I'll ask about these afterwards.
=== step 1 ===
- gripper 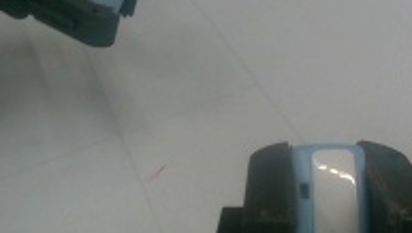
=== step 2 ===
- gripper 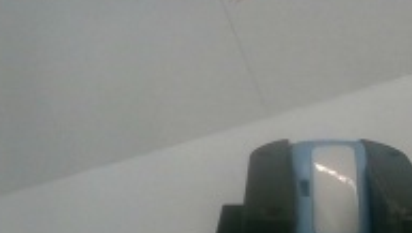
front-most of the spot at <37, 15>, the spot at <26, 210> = The spot at <26, 210>.
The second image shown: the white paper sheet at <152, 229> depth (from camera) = 5 inches.
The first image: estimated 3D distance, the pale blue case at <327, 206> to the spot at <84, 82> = 11 inches.
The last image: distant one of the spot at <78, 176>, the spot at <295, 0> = The spot at <295, 0>.
